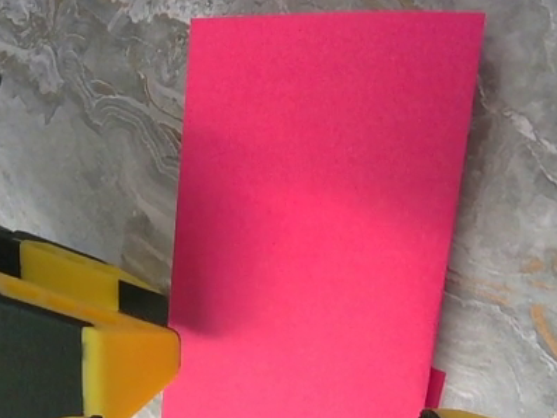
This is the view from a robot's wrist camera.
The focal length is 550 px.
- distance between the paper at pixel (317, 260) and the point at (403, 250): 27 millimetres
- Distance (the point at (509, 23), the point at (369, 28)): 37 millimetres
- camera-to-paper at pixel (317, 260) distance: 166 millimetres
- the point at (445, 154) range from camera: 147 millimetres
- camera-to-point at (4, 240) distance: 198 millimetres
